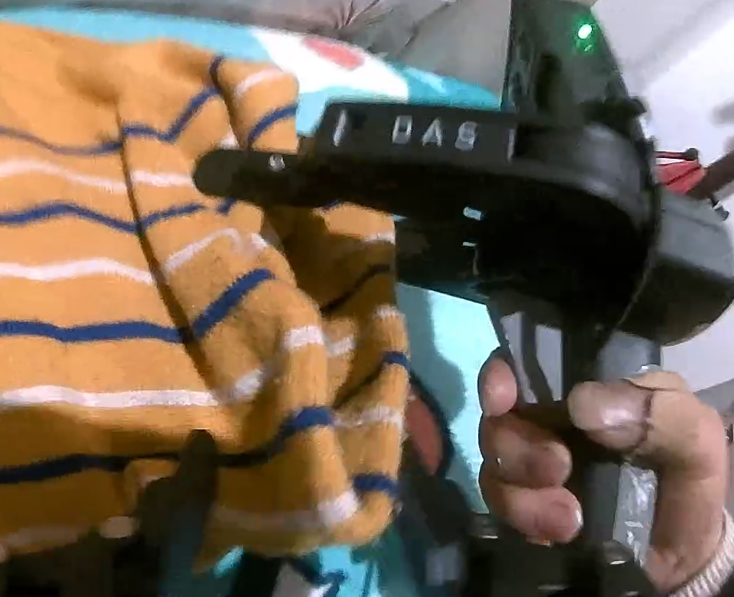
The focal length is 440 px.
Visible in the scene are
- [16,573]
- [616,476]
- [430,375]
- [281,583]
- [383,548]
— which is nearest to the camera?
[16,573]

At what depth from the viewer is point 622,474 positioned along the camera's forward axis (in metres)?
0.114

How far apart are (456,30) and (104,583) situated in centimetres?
46.8

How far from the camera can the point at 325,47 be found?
35.1 centimetres

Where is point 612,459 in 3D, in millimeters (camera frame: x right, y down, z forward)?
(78, 48, 116)

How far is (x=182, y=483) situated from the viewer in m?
0.087

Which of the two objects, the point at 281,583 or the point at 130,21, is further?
the point at 130,21

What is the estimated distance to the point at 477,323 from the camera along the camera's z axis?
32.0cm

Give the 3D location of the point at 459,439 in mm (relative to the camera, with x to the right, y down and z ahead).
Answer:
(61, 88, 268)

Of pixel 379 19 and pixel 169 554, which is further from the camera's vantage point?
pixel 379 19

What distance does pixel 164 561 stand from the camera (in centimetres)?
6.6

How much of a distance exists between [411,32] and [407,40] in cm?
1.1

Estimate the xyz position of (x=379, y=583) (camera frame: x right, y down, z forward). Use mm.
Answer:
(12, 150, 201)

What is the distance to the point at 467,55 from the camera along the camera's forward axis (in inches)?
16.35

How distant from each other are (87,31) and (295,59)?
0.168 meters

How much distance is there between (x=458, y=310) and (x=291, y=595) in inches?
8.48

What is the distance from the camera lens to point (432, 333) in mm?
289

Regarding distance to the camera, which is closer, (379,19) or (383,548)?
(383,548)

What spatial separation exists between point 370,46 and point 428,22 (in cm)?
6.1

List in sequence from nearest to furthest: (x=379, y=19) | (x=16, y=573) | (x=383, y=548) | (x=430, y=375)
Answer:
1. (x=16, y=573)
2. (x=383, y=548)
3. (x=430, y=375)
4. (x=379, y=19)

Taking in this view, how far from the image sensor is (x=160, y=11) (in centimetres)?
24.9

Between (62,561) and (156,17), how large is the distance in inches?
13.45

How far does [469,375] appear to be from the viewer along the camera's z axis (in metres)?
0.295
